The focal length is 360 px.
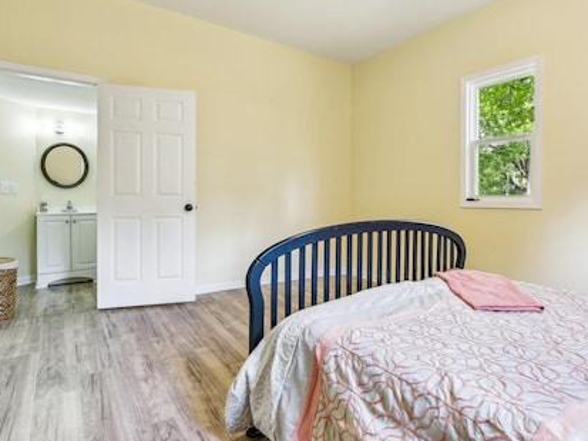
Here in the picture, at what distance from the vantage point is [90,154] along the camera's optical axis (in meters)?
5.09

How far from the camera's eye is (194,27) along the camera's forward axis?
363 centimetres

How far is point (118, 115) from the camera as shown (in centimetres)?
335

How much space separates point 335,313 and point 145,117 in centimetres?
279

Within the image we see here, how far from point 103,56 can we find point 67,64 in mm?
279

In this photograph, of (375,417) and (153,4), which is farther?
(153,4)

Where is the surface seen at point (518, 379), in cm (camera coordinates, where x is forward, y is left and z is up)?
(87, -57, -40)

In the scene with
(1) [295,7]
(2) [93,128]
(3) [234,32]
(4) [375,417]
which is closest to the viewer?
(4) [375,417]

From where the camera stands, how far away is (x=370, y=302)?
149 centimetres

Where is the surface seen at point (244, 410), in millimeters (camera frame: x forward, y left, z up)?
(1520, 175, -734)

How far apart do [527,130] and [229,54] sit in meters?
2.95

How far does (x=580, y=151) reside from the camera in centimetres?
225

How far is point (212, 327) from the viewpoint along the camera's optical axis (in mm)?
2935

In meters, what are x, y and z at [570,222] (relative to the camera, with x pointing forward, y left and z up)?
(2.32, -1.97, -0.02)

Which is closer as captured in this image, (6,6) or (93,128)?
(6,6)

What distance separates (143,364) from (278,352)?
4.40ft

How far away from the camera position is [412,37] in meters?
3.54

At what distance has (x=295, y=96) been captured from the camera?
4.21m

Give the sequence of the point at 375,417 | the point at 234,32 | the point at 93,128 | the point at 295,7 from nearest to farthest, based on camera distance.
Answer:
the point at 375,417 → the point at 295,7 → the point at 234,32 → the point at 93,128

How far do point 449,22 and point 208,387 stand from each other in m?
3.49

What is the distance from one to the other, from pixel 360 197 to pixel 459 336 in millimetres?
3373

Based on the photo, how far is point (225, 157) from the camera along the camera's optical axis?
390 centimetres

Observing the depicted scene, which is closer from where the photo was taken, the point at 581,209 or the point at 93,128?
the point at 581,209
